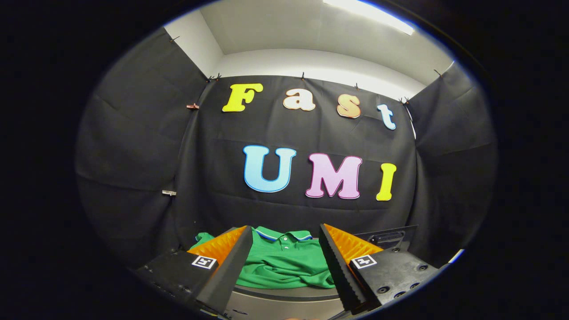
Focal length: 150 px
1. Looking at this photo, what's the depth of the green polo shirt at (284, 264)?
About 25.0 cm.
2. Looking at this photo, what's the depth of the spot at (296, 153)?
About 97.1 cm.
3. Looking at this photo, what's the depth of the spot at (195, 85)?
About 101.0 cm.
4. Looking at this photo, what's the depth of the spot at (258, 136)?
About 100.3 cm.
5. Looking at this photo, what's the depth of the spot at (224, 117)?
About 104.8 cm.
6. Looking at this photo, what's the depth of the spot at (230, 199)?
About 91.1 cm.
